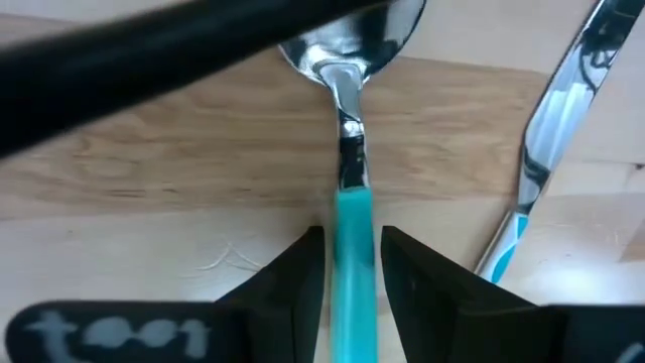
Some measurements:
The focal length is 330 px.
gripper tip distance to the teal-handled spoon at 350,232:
0.8 cm
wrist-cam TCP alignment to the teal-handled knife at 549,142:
7.2 cm to the right, then 3.0 cm up
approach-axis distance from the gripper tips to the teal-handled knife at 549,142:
2.0 cm
